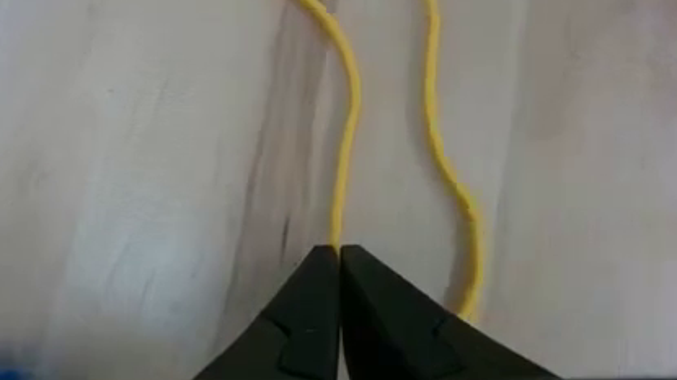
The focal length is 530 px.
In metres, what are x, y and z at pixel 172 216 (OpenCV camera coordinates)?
(-0.037, 0.006, 0.114)

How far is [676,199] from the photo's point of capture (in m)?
0.127

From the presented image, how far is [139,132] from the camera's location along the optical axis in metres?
0.116

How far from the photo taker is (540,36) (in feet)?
0.431

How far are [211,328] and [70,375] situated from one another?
3.0cm

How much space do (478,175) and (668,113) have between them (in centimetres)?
4.9

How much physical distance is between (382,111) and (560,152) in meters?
0.042

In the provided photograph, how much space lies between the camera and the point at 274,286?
0.113 m

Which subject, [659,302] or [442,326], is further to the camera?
[659,302]

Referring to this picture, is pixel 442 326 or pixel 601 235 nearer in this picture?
pixel 442 326

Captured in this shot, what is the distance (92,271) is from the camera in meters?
0.109

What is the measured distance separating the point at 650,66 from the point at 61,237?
0.467ft

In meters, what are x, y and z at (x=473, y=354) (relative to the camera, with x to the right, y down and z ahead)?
(0.016, 0.020, 0.066)

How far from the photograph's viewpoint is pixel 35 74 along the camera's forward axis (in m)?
0.116

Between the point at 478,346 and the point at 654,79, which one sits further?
the point at 654,79

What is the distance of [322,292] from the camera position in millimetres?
82

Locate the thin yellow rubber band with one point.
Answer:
(354,93)

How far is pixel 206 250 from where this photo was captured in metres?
0.113
